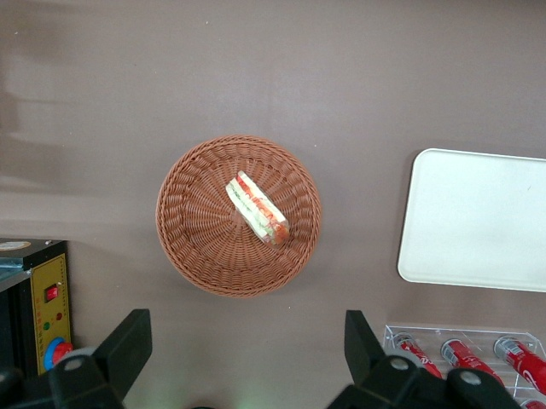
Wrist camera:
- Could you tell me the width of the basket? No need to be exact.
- 29 cm
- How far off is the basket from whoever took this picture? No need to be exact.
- 62 cm
